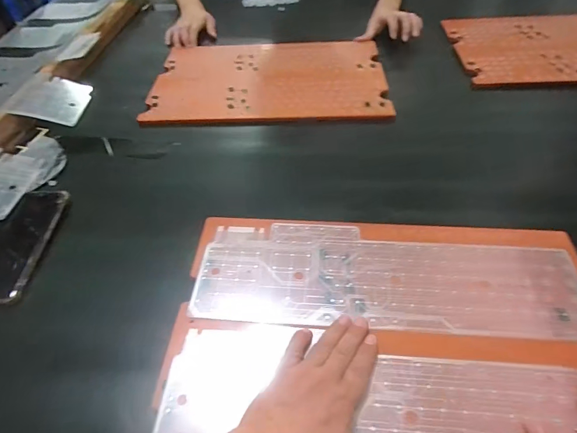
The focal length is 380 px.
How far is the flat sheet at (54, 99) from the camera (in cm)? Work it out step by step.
Edge pixels: (4, 111), (93, 88)
Physical size ≈ 16.6 cm
Size in the image = √((93 - 4)² + (111 - 88)²) = 92 px
Distance from the camera = focal length × physical size / size in the image = 380 × 16.6 / 92 = 68.6 cm
